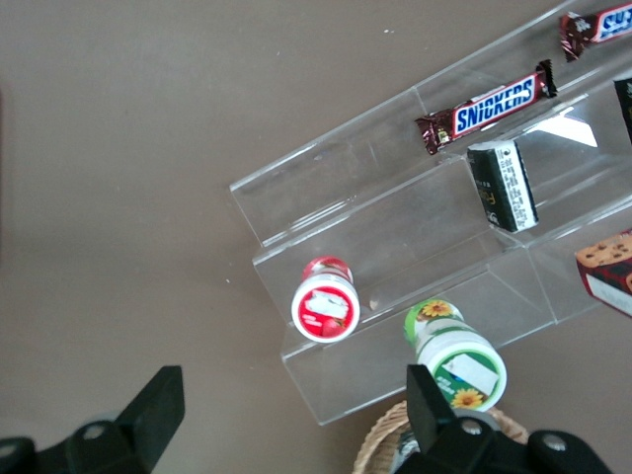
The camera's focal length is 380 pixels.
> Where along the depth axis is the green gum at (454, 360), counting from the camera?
24.3 cm
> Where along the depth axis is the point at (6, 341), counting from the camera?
51.0 cm
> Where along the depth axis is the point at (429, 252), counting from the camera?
38.5 cm
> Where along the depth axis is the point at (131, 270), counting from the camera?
48.4 cm
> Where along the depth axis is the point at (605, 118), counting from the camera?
41.0 cm
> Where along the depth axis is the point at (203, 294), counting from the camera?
48.7 cm
